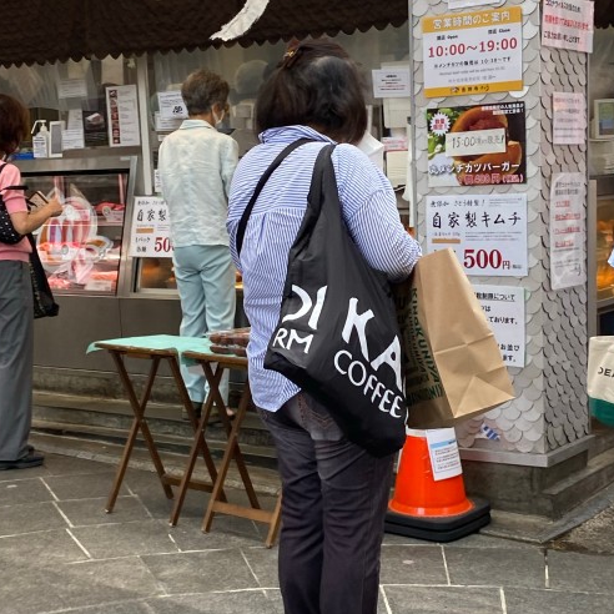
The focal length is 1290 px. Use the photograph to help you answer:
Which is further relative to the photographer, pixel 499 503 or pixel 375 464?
pixel 499 503

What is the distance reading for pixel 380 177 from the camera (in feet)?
12.0

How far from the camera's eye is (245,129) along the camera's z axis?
789cm

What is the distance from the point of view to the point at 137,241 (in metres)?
8.18

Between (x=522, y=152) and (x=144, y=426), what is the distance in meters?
2.21

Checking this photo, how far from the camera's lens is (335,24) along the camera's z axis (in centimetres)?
661

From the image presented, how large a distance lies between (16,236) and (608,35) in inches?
136

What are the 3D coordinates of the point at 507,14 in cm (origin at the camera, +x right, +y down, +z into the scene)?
(88, -128, 573)

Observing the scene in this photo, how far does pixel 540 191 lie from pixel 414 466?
52.9 inches

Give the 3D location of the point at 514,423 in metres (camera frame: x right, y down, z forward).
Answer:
(0.95, 0.54, 5.91)

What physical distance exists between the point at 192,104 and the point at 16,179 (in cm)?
103

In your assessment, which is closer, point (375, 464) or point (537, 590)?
point (375, 464)

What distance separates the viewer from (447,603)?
4.87 meters

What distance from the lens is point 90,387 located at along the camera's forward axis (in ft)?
27.1

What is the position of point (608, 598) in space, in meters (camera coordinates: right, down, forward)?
(1.15, 1.11, 4.88)

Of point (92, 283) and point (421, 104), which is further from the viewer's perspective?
point (92, 283)

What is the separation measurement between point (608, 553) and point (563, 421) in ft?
2.60

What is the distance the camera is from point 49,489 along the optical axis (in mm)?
6720

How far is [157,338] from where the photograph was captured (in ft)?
20.1

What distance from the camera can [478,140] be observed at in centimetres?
587

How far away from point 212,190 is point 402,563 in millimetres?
2603

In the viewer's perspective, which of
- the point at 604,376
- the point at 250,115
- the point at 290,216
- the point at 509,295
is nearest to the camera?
the point at 290,216

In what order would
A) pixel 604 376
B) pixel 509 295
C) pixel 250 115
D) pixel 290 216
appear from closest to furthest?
pixel 290 216, pixel 604 376, pixel 509 295, pixel 250 115
